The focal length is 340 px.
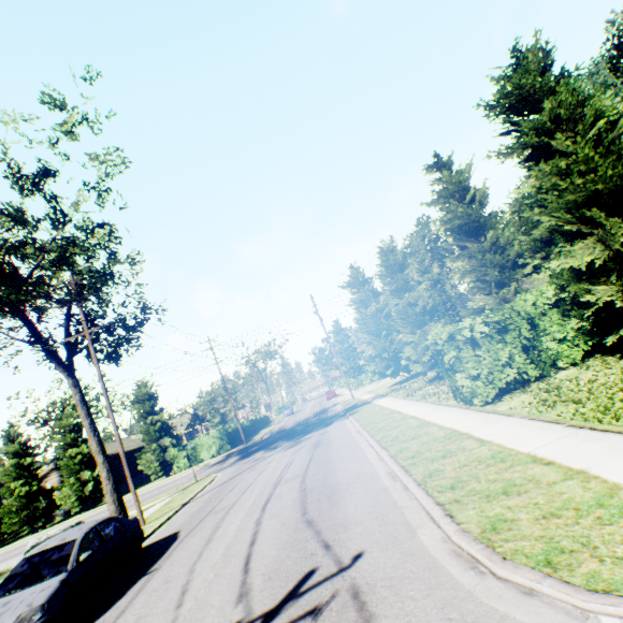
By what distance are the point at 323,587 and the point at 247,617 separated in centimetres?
118

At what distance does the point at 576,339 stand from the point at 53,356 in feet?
79.8

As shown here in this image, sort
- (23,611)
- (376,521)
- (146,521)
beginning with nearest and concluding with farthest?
(376,521) < (23,611) < (146,521)

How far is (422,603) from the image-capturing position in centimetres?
365

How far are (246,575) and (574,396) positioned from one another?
825 cm

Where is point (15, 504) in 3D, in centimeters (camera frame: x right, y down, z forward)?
(-2930, 1924, 3464)

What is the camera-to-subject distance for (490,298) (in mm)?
17897

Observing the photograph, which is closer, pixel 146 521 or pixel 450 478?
pixel 450 478

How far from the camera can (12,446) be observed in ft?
110

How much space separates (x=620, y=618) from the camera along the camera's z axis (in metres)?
2.56

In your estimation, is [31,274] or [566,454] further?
[31,274]

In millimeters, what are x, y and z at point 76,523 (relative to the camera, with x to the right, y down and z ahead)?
(-11834, 10782, 17511)

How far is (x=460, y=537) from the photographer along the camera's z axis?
14.3 feet

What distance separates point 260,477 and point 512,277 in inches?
619

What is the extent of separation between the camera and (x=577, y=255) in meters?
9.31

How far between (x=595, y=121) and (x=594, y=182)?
1.95 m

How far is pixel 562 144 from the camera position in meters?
9.57

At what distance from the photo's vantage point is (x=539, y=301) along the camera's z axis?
443 inches

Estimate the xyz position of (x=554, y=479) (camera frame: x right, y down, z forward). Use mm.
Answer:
(3508, 2429, 4748)

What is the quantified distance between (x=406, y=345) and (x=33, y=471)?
1599 inches

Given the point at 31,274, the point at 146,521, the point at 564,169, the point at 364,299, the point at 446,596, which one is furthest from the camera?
the point at 364,299

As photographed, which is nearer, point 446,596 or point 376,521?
point 446,596

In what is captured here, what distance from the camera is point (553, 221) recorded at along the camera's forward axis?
10078 millimetres
